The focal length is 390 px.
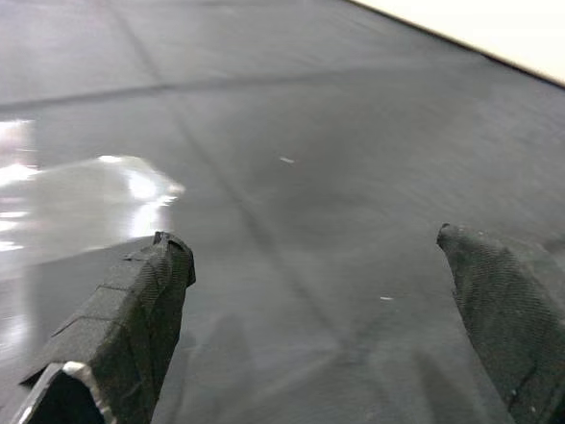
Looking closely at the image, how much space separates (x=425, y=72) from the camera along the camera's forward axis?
1.069 ft

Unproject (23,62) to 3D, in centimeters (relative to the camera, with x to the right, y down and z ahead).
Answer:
(-18.5, -10.7, 28.0)

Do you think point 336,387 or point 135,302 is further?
point 336,387

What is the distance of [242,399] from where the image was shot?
118 millimetres

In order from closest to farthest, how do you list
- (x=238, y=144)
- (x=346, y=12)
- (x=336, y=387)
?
1. (x=336, y=387)
2. (x=238, y=144)
3. (x=346, y=12)

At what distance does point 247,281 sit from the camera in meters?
0.150

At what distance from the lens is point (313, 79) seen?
29.7 centimetres

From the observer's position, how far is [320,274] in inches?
6.12

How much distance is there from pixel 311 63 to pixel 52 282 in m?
0.253

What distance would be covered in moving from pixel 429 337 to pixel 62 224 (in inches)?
5.91

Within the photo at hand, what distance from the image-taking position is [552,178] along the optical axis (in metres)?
0.224

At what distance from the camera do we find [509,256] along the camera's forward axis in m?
0.078

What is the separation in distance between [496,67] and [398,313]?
309 millimetres

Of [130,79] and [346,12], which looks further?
[346,12]

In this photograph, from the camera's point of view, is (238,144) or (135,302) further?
(238,144)

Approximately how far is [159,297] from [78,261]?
0.087 metres

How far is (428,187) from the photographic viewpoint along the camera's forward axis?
8.07 inches

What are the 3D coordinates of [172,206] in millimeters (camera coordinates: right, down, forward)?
(-50, -2, 178)

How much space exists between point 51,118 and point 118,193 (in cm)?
8.8

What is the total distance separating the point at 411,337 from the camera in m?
0.137

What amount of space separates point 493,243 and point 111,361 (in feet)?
0.256

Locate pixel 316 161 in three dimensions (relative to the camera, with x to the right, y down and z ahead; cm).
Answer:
(1.9, -2.8, 21.6)

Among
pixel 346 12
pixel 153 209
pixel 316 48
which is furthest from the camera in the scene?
pixel 346 12
